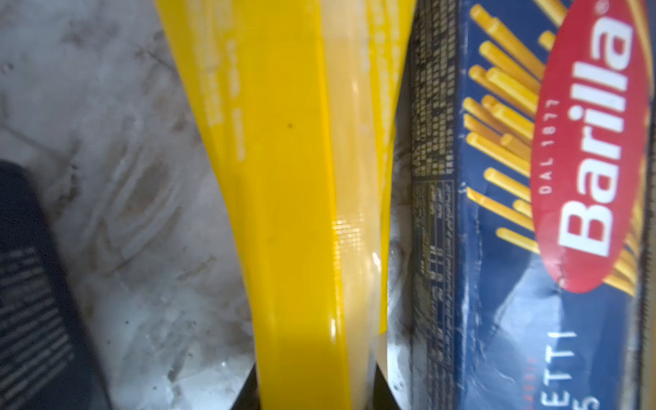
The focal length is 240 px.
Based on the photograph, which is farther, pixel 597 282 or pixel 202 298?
pixel 202 298

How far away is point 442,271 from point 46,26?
0.519ft

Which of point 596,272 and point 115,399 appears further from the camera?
point 115,399

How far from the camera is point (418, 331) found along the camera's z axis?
98 mm

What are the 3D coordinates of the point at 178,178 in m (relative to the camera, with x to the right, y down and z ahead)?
(-0.059, -0.010, 0.092)

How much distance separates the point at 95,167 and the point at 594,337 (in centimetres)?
18.4

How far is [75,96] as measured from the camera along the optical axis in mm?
84

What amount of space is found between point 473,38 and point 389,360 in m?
0.122

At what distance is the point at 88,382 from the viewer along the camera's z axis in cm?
9.1

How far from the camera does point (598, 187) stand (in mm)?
72

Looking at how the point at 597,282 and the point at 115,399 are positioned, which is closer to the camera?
the point at 597,282

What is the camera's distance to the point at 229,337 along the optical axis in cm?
10.1

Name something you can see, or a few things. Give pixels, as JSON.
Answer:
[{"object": "bag", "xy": [290, 176]}]

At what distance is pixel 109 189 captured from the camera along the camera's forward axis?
0.291ft

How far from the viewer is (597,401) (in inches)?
3.25

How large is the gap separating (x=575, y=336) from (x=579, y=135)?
59mm

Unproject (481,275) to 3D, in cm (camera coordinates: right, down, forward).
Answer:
(4.8, 2.1, 7.5)

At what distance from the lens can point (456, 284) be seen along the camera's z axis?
0.078 m
